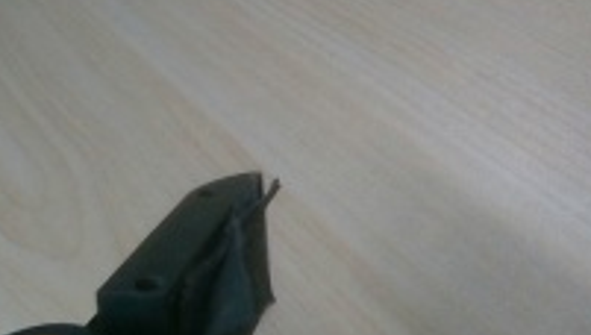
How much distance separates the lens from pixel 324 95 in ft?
0.524

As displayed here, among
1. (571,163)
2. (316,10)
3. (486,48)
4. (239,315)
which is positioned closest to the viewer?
(239,315)

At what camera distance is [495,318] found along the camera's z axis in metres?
0.117

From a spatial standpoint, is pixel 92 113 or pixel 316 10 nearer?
pixel 316 10

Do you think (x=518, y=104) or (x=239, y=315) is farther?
(x=518, y=104)

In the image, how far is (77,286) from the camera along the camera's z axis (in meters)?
0.170

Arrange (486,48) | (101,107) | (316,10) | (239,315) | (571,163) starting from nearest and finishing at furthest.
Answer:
(239,315)
(571,163)
(486,48)
(316,10)
(101,107)

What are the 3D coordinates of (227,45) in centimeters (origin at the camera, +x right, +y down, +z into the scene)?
(-1.8, -3.4, 18.4)

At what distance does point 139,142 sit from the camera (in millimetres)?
183

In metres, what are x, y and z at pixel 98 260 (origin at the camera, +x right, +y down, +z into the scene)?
(-0.048, 0.023, 0.171)

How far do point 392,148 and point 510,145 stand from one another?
1.06 inches

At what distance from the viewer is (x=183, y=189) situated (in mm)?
168

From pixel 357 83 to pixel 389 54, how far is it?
0.011 meters

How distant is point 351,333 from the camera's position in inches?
5.12

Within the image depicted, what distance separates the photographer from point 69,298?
170 mm

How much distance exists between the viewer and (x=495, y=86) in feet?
0.453

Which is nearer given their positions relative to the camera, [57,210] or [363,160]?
[363,160]

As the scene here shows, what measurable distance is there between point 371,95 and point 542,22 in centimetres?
4.3

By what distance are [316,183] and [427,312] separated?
0.042m

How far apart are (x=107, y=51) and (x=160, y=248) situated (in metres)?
0.142

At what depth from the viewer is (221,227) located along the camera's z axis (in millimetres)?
85

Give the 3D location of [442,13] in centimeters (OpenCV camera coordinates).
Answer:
(3.6, -3.8, 15.4)

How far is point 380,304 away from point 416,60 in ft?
0.194
